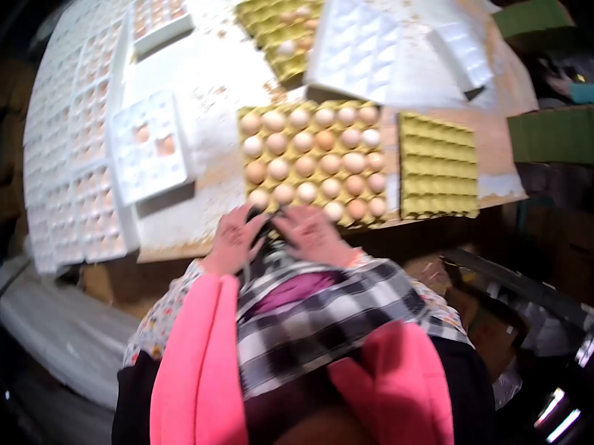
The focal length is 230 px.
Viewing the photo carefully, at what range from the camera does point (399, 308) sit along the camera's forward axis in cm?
19.2

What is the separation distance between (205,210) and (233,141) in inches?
6.86

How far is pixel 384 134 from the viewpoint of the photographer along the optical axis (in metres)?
0.53

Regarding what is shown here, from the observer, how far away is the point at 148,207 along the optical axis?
0.49m

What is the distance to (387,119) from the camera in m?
0.52

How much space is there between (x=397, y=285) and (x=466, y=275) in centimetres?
190.4

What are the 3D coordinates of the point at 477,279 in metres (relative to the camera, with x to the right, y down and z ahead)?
(1.563, 0.501, 1.479)

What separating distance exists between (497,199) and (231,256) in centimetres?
88.0

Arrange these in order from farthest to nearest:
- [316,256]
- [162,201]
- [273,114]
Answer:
[162,201], [273,114], [316,256]

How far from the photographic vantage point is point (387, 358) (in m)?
0.14

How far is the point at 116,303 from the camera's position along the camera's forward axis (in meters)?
1.28

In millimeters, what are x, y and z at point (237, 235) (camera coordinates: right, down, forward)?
(-96, 21, 360)

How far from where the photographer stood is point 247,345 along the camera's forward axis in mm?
166

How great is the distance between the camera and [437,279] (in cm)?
147.1

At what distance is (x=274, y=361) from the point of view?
15.5 centimetres

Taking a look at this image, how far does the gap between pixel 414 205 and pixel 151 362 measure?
622mm

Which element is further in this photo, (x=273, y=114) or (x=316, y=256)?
(x=273, y=114)

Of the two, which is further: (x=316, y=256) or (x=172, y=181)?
(x=172, y=181)

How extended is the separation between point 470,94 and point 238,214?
2.708 feet

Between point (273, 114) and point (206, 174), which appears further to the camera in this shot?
point (206, 174)

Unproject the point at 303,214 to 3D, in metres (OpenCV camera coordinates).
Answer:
(0.011, -0.013, 0.397)

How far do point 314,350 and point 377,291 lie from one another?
86mm

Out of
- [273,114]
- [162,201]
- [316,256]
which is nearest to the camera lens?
[316,256]
